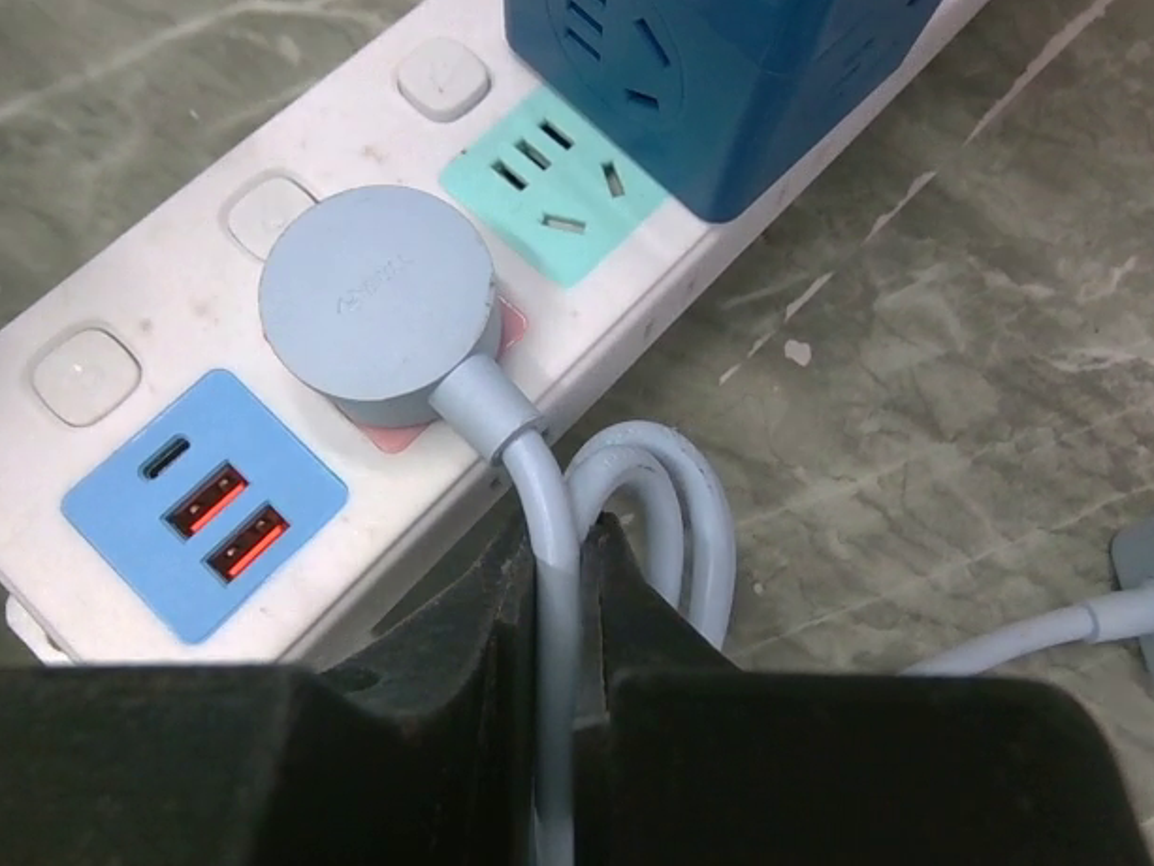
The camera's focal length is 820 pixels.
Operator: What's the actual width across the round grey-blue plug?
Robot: roughly 35 millimeters
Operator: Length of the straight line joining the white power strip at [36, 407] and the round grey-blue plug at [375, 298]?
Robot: roughly 62 millimeters
